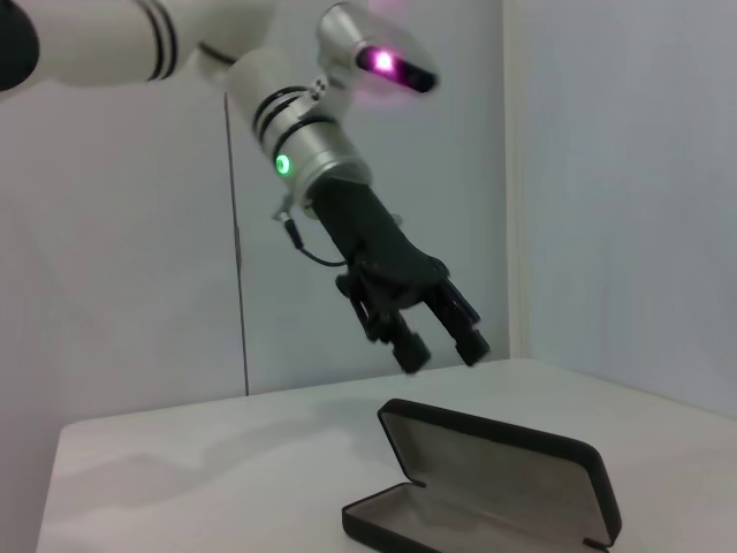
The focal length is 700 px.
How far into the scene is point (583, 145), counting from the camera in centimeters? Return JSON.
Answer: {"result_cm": 79.4}
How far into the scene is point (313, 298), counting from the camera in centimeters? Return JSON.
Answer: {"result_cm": 84.1}
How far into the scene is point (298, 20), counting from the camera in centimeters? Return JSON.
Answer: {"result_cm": 77.3}
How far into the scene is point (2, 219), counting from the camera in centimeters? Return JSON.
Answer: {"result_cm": 68.4}
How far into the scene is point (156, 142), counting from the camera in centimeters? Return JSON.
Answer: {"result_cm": 72.9}
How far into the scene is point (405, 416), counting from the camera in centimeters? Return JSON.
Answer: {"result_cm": 47.1}
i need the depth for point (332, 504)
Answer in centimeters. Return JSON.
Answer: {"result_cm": 52.7}
